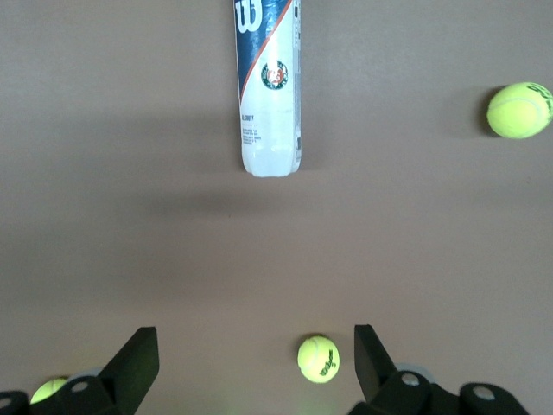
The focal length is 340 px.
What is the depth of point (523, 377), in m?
0.60
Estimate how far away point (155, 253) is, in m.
0.51
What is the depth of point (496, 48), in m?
0.41
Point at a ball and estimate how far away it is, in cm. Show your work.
Pixel: (521, 108)
Opposite edges: (520, 83), (520, 138)
Size in the image = 138 − 83 = 55 px
Real size ≈ 6.5 cm
Depth = focal length × real size / size in the image = 340 × 6.5 / 55 = 40.2 cm
